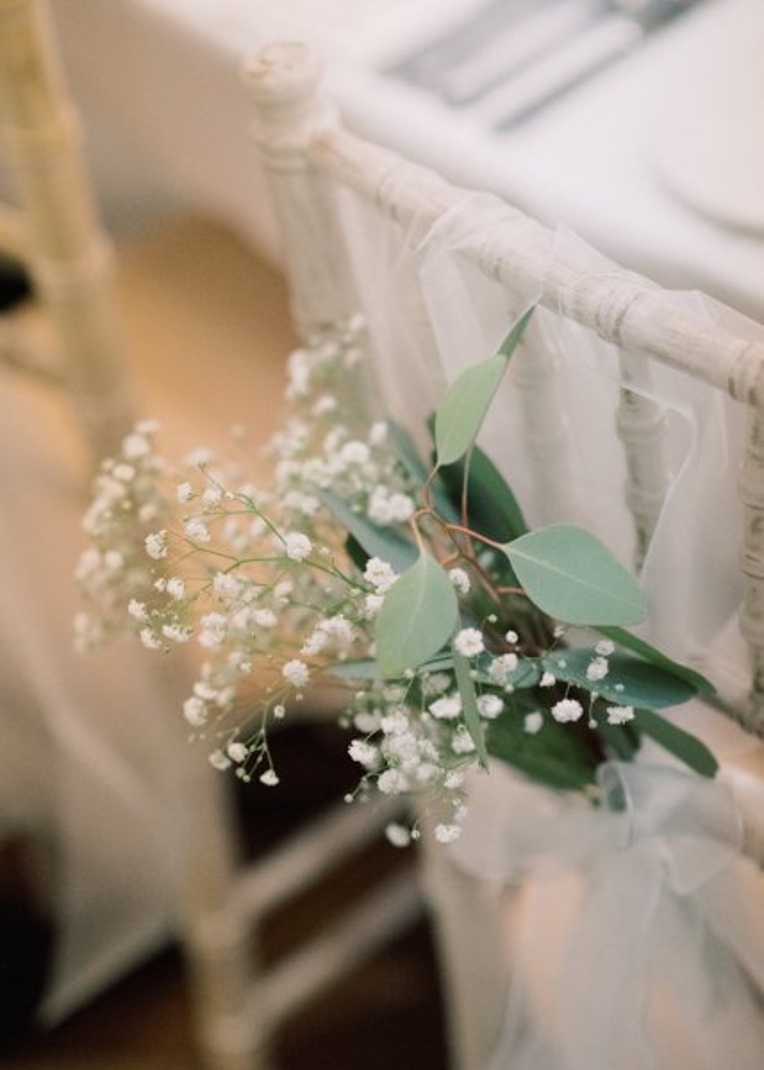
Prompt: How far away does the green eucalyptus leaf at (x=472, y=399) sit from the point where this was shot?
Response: Approx. 80.7 centimetres.

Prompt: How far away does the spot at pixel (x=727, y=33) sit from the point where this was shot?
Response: Approx. 111.7 centimetres.

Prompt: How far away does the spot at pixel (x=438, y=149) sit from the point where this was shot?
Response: Approx. 110.0 centimetres.

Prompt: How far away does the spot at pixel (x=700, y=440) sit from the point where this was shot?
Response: Approx. 86.9 centimetres.

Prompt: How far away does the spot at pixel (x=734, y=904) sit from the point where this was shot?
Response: Approx. 95.7 centimetres.

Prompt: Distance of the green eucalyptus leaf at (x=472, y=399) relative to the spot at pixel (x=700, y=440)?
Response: Approx. 11.6 centimetres.

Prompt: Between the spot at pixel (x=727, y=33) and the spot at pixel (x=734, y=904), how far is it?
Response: Approx. 46.2 centimetres.

